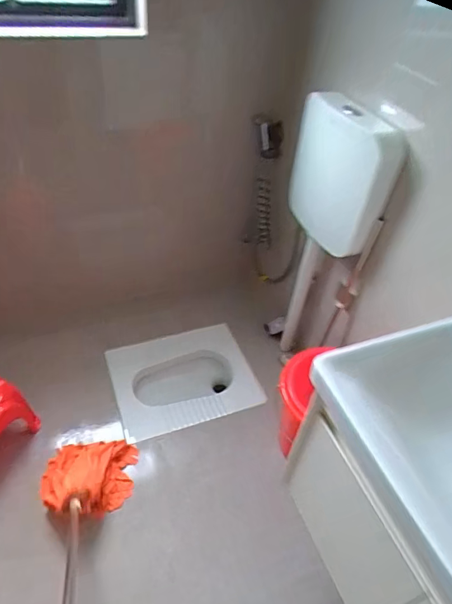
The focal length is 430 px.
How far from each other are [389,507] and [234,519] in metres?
0.70

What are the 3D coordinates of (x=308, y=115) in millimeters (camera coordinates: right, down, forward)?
(259, -583, 1361)

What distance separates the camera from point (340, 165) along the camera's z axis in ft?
4.33

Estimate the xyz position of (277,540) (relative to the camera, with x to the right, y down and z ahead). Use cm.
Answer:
(15.5, 72.1, 131.5)

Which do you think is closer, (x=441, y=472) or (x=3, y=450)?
(x=441, y=472)

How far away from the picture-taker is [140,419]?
5.871 ft

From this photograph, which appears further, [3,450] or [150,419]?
[150,419]

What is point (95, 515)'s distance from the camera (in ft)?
4.53

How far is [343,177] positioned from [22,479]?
1.42m

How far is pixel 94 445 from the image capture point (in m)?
1.49

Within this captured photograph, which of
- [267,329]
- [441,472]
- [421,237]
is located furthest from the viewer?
[267,329]

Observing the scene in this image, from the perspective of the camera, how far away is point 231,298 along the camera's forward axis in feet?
7.45

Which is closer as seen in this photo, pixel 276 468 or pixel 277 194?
pixel 276 468

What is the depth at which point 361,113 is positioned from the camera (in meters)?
1.23

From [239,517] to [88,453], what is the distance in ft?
1.78

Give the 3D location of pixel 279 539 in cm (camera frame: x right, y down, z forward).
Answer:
(16.3, 71.9, 131.5)

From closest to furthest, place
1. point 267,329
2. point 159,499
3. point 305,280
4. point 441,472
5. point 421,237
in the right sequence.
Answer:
point 441,472 < point 421,237 < point 159,499 < point 305,280 < point 267,329

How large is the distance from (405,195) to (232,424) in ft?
3.21

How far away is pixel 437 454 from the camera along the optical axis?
2.770ft

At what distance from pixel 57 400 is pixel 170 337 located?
662 millimetres

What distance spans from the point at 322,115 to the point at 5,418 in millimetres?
1370

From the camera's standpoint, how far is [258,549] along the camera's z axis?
1.31 metres

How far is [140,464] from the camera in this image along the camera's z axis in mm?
1528
